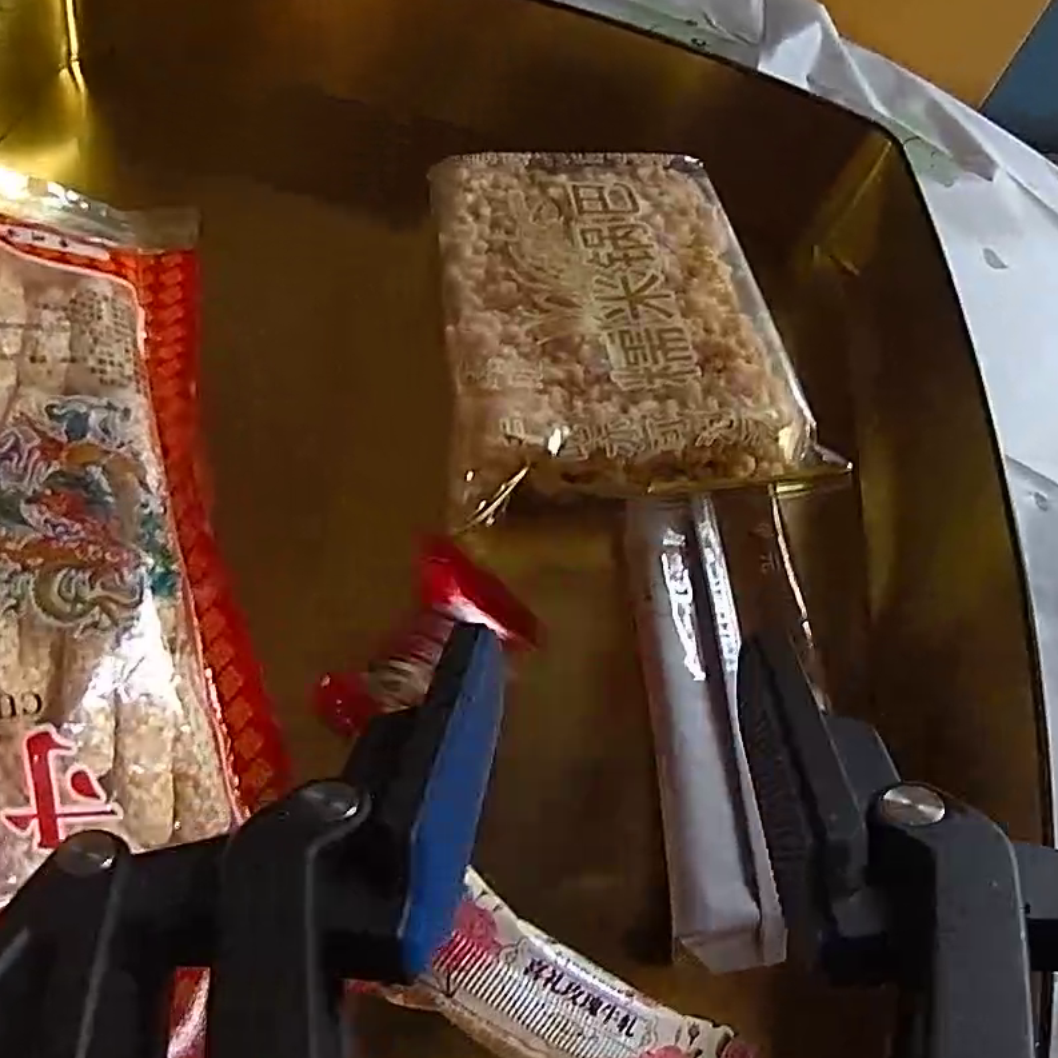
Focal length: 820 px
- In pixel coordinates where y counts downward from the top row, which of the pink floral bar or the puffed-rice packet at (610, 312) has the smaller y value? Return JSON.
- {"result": "the puffed-rice packet"}
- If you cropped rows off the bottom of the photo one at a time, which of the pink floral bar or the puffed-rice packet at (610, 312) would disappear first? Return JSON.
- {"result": "the pink floral bar"}
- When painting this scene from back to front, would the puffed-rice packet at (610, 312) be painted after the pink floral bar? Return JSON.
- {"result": "no"}
